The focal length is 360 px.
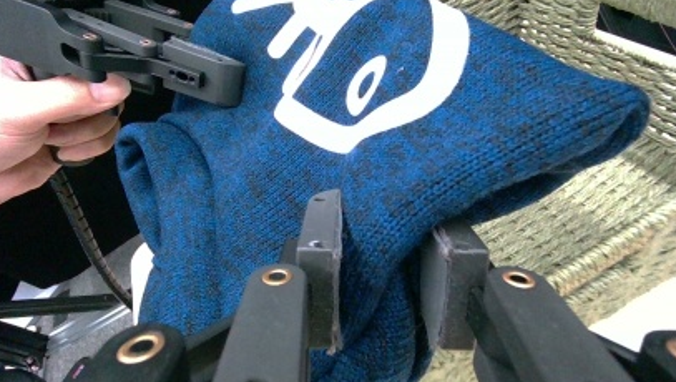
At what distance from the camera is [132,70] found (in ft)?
0.570

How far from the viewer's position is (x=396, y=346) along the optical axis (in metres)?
0.084

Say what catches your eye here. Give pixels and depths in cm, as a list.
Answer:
- sweater (387, 143): 8.8 cm
- basket (620, 183): 29.0 cm

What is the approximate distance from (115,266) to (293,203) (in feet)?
4.675

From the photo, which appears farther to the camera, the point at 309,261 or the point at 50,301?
the point at 50,301

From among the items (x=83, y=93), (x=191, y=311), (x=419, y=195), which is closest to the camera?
(x=419, y=195)

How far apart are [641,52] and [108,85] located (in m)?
0.379

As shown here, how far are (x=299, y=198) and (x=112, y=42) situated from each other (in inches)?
5.43

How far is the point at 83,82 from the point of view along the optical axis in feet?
0.579

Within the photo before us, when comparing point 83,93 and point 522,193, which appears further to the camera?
point 83,93

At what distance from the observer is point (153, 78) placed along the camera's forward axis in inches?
7.52

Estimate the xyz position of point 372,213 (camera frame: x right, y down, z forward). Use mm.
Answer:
(8, 5, 82)

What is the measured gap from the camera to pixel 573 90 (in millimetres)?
66

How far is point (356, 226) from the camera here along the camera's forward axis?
0.270 ft

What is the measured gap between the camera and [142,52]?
6.75 inches

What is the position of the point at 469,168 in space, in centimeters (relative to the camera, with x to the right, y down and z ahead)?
(2.6, -0.4, 7.1)

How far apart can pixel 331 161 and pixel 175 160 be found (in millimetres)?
117

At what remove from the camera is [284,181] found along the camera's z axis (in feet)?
0.362
